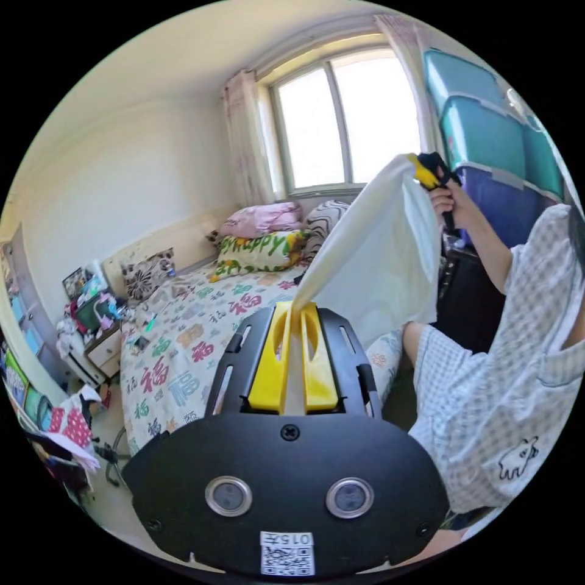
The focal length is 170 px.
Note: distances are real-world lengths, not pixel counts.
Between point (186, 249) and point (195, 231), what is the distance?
0.34m

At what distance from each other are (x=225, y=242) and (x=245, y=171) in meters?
1.20

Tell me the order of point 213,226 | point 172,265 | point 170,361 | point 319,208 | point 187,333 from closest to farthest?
point 170,361 < point 187,333 < point 319,208 < point 172,265 < point 213,226

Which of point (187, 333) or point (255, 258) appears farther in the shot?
point (255, 258)

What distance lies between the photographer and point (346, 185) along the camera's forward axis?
1738 mm

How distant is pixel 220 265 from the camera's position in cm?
213.7

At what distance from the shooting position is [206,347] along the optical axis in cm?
106.2

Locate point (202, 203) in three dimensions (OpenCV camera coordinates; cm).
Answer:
(-159.7, -162.8, 240.4)

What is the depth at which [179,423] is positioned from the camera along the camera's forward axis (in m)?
0.62

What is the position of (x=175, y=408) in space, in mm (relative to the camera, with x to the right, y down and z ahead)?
(-665, 598, 688)

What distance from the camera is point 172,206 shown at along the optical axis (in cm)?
207.0

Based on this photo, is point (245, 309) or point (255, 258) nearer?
point (245, 309)

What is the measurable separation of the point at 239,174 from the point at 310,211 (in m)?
1.44

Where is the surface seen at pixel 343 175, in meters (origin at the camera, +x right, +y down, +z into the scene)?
(0.591, -1.559, 1.779)

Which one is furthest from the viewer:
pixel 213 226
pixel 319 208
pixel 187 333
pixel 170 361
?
pixel 213 226

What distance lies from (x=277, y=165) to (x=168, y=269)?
218.4 centimetres

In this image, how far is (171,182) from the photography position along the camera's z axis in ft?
6.25

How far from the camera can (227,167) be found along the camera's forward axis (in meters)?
2.44

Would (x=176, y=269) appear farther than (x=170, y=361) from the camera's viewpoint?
Yes

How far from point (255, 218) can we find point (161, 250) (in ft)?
5.28

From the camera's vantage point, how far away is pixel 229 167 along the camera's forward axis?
8.056ft

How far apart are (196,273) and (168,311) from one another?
0.89m

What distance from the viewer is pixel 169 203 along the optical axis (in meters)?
2.02
